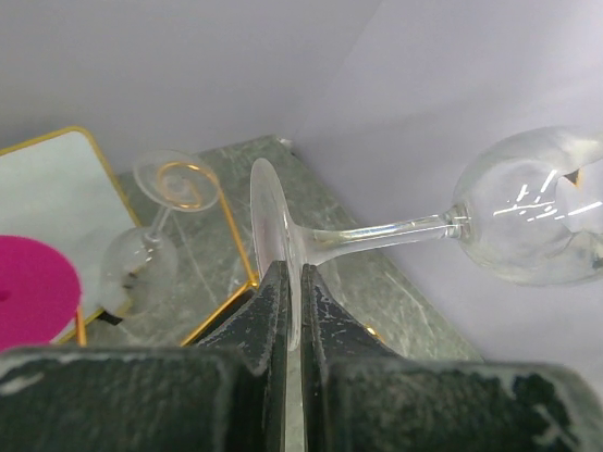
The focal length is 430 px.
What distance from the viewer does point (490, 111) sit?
2.375 feet

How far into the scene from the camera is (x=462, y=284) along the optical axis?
2.824 ft

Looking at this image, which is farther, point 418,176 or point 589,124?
point 418,176

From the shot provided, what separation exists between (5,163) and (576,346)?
3.006 ft

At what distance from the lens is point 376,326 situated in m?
0.753

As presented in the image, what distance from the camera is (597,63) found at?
61.4 centimetres

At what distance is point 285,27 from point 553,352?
75.3 cm

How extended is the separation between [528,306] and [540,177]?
72.6 centimetres

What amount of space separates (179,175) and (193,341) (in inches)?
5.47

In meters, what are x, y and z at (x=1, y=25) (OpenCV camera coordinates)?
(-0.275, -0.184, 0.384)

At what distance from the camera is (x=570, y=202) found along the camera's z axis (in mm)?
167

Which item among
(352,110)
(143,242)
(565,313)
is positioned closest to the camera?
(143,242)

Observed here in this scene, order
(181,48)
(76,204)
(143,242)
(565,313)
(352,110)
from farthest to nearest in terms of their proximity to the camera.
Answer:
(352,110)
(565,313)
(181,48)
(76,204)
(143,242)

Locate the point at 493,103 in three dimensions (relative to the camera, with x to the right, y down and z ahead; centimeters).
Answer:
(32.6, -20.8, 71.6)

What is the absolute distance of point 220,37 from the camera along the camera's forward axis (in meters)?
0.588

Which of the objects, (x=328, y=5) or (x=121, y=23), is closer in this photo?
(x=121, y=23)

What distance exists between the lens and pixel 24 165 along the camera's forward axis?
46.1cm

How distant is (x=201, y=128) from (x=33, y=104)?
0.303 meters

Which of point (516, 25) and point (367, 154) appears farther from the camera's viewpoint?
point (367, 154)

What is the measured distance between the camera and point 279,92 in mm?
813

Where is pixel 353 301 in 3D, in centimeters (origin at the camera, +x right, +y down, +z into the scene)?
(9.2, 13.4, 76.3)

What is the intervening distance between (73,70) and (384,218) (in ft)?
2.117

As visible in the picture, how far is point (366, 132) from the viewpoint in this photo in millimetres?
879
